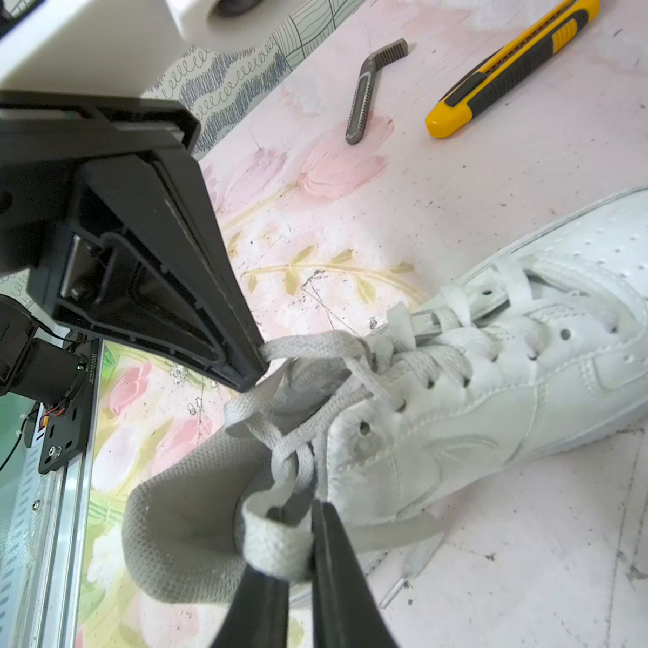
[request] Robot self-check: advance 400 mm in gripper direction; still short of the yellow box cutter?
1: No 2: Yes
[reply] 1
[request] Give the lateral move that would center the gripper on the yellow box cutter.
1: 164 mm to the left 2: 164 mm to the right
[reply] 2
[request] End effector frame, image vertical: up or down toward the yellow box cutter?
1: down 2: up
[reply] 2
